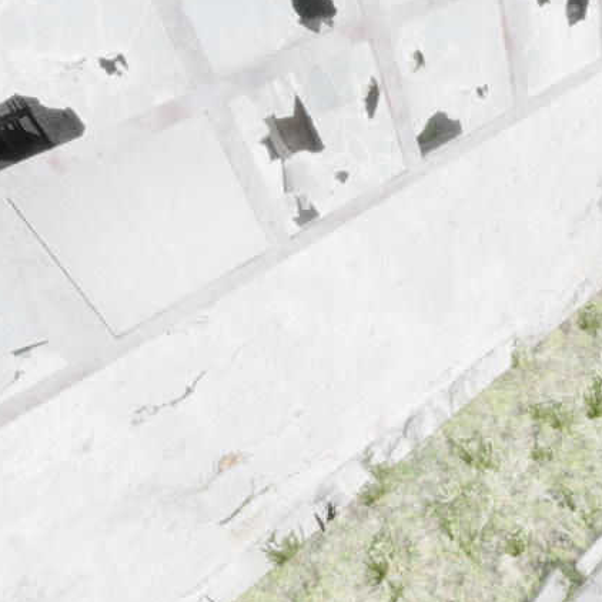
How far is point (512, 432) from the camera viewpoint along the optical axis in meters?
4.58

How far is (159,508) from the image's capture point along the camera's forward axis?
151 inches

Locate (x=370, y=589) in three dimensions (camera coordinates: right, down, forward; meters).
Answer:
(0.62, 2.40, 4.14)

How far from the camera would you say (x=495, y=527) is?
4.04 m

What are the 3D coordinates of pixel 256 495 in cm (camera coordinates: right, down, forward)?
(-34, 162, 421)

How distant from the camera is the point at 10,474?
127 inches

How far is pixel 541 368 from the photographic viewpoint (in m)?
4.98

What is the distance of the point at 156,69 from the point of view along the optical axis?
18.3 m

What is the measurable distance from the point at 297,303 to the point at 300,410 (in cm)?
100

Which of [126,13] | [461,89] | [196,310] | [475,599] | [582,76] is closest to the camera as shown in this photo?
[196,310]

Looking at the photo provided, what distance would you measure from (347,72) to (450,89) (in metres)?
5.18

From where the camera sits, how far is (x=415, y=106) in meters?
10.7

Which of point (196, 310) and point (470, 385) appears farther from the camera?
point (470, 385)

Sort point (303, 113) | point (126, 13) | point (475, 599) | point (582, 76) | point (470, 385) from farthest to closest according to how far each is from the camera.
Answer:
1. point (126, 13)
2. point (303, 113)
3. point (470, 385)
4. point (582, 76)
5. point (475, 599)

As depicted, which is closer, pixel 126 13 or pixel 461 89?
pixel 461 89

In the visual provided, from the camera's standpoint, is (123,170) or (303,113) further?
(123,170)

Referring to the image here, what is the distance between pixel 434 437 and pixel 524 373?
1.27 metres

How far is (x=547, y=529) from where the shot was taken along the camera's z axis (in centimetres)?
385

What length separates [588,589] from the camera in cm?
345

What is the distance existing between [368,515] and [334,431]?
98cm

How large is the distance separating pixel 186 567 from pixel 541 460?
3.24 metres

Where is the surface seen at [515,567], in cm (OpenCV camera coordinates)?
(174, 211, 377)

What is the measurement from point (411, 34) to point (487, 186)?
38.4 feet
